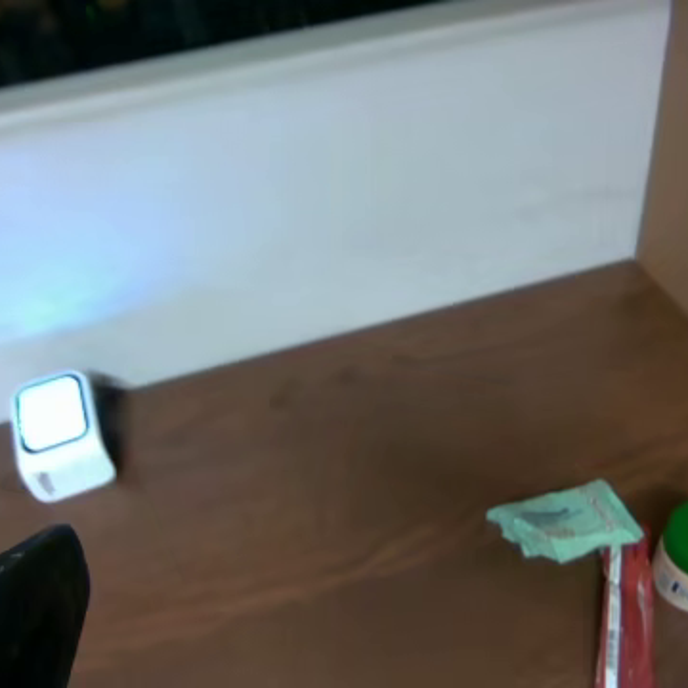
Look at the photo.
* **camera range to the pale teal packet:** 0.599 metres.
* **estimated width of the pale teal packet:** 0.070 metres.
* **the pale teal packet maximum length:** 0.118 metres.
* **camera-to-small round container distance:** 0.516 metres.
